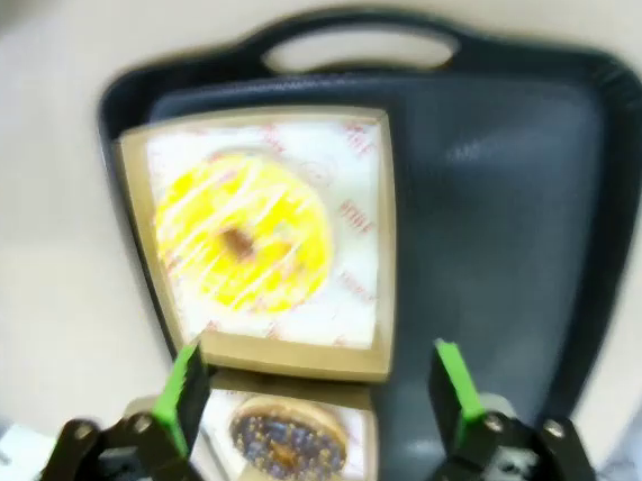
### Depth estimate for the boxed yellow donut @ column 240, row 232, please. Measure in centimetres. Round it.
Roughly 20 centimetres.

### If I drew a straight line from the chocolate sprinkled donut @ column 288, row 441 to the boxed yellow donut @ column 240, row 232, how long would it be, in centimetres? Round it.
Roughly 17 centimetres.

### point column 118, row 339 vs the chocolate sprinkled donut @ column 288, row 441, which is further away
Point column 118, row 339.

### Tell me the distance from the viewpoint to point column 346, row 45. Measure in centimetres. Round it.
Roughly 18 centimetres.

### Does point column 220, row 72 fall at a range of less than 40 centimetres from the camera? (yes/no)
Yes.

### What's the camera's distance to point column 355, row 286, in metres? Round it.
Roughly 0.21 metres.

